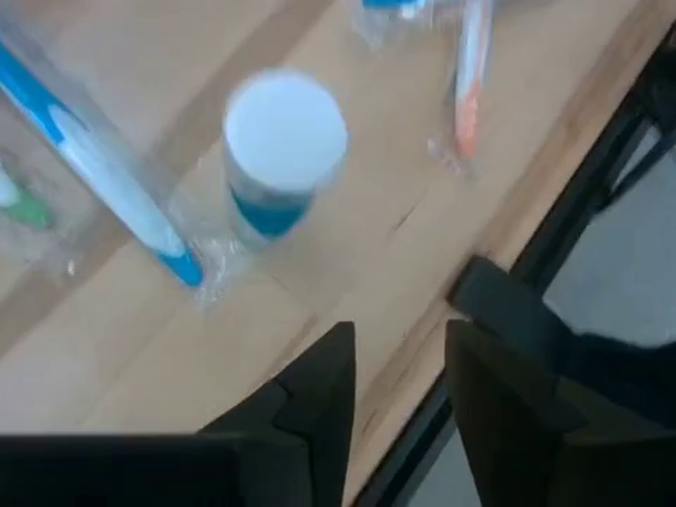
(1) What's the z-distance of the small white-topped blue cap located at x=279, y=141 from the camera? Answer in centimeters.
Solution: 8.3
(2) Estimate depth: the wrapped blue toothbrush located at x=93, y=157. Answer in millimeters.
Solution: 151
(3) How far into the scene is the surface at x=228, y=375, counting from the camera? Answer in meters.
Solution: 0.168
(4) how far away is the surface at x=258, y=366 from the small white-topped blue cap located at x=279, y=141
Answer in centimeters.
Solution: 10.9
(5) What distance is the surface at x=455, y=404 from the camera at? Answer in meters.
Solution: 0.096
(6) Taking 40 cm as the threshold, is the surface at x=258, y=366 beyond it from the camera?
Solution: no
